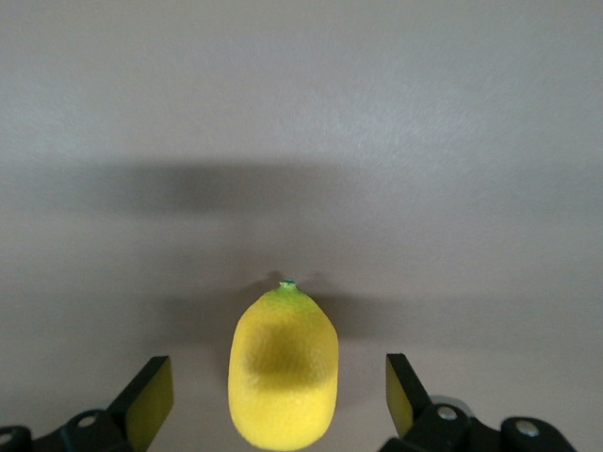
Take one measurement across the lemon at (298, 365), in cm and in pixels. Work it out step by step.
Real size ≈ 5.7 cm
Endpoints: (229, 362), (337, 367)
Size in pixels = √((337 - 229)² + (367 - 362)²) = 108 px
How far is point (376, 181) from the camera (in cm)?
21.0
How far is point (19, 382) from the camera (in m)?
0.240
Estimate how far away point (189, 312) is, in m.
0.228
